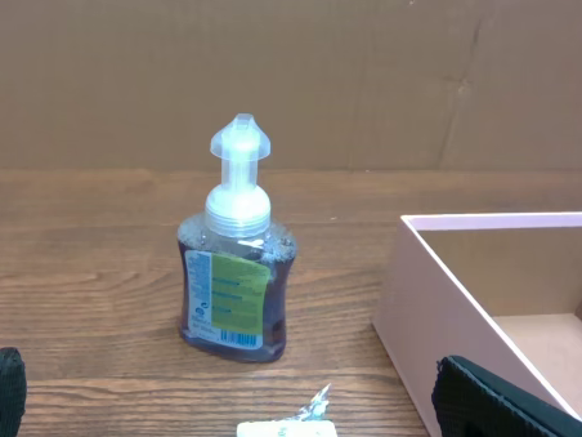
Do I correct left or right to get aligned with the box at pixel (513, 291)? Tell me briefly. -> Going by the photo, right.
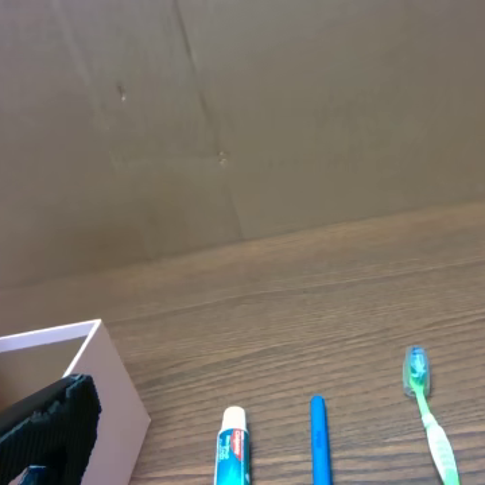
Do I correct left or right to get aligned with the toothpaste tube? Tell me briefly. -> Going by the photo, left.
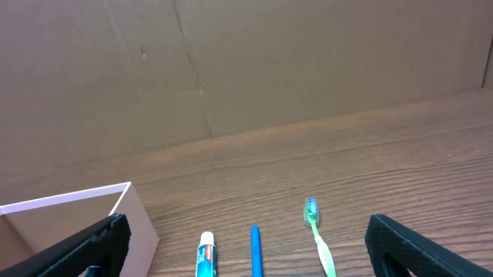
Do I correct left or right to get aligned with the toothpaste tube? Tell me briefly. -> Going by the photo, left.
